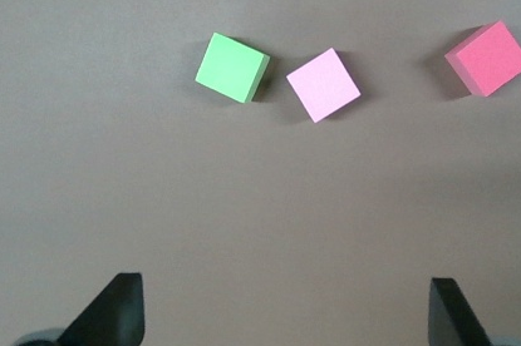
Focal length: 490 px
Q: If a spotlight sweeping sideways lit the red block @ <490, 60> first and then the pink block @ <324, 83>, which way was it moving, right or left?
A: left
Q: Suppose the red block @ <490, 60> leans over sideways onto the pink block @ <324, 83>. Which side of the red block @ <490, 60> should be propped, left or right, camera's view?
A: left
